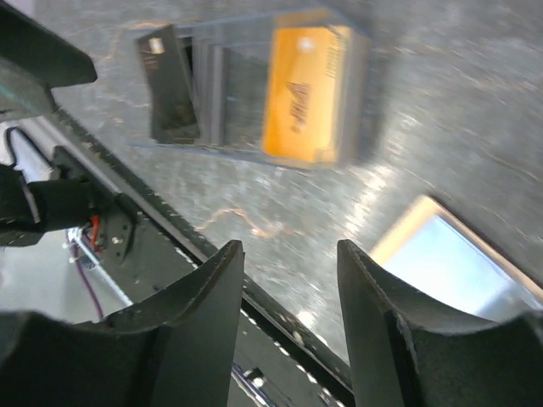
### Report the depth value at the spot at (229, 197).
34.8 cm

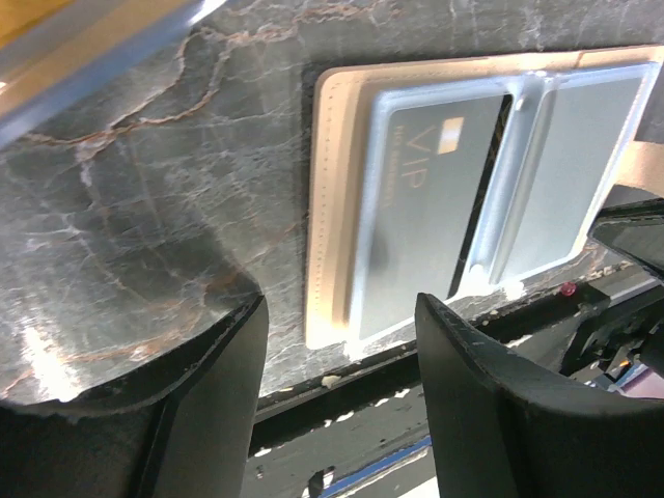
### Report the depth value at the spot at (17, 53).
8.8 cm

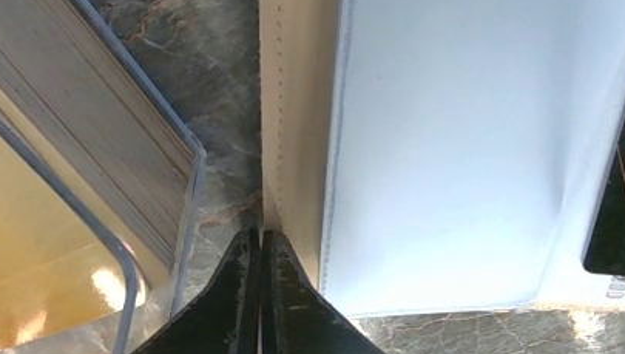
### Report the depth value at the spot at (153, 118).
12.5 cm

